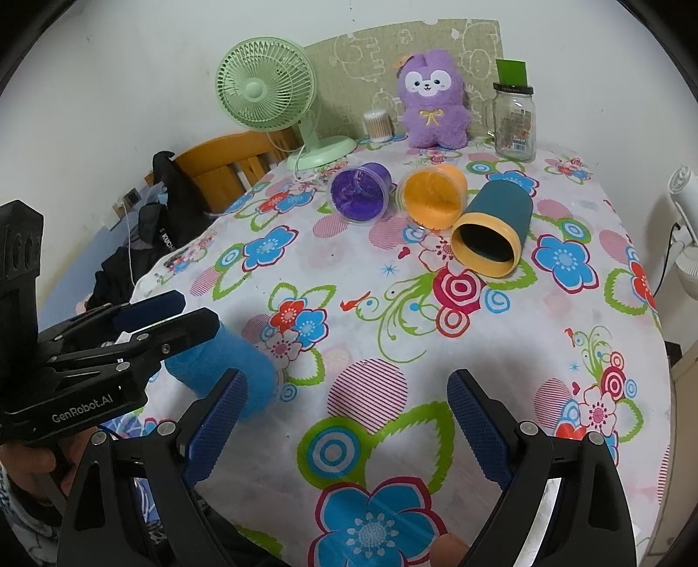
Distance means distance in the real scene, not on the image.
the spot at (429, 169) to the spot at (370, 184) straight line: 10.6 centimeters
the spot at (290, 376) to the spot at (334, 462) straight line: 8.3 centimeters
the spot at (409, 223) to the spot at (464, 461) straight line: 25.7 centimeters
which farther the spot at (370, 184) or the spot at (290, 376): The spot at (370, 184)
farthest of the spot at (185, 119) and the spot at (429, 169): The spot at (185, 119)
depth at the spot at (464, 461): 13.7 centimeters
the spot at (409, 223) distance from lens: 30.6 centimeters
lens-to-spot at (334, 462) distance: 16.1 centimeters
